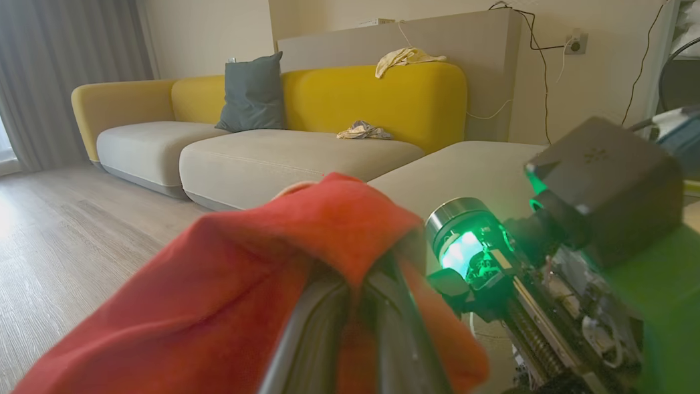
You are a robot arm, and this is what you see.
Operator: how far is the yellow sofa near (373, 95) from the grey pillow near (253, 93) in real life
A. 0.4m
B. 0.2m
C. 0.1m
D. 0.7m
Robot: D.
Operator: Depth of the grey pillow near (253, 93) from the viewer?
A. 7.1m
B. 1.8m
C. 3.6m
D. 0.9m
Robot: B.
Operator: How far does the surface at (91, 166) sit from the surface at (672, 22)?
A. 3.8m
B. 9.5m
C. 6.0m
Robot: A.
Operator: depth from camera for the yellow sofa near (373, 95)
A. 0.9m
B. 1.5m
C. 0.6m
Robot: B.
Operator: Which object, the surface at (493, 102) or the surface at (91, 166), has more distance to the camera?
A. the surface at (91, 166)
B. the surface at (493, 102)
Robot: A.
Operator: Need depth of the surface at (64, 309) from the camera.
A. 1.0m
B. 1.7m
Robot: A.
